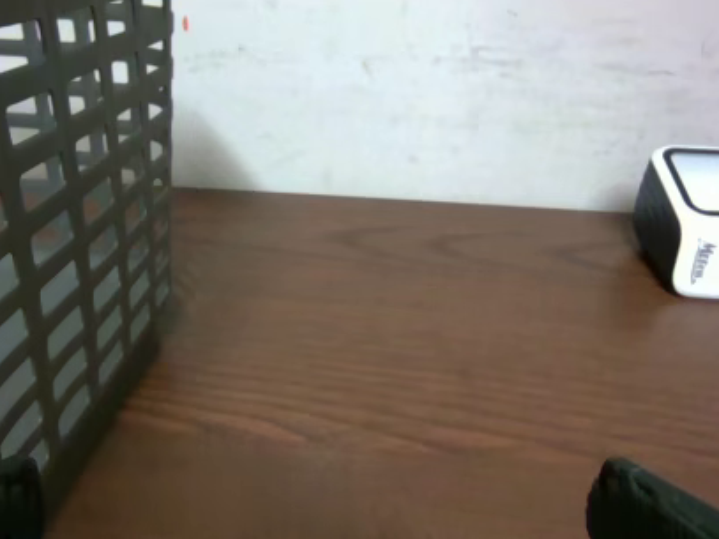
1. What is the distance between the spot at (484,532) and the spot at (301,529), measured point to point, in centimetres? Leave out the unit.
8.9
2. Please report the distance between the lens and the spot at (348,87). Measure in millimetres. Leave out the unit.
545
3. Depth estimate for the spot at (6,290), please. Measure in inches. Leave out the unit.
7.7
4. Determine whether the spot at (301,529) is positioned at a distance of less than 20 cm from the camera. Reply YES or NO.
NO
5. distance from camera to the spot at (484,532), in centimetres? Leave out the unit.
28.0
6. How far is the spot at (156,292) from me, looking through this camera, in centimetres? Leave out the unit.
34.9
